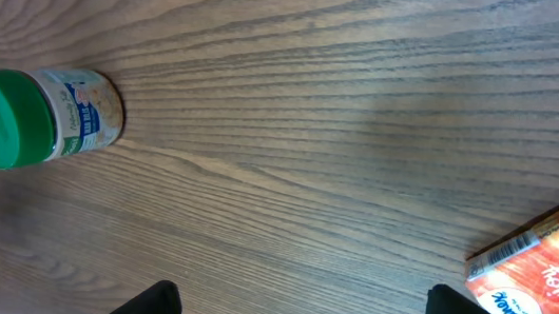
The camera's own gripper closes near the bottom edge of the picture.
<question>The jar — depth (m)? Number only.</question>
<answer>0.225</answer>
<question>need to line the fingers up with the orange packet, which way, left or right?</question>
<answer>right</answer>
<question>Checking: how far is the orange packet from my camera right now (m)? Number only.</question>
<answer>0.182</answer>
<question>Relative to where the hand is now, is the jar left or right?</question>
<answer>left</answer>
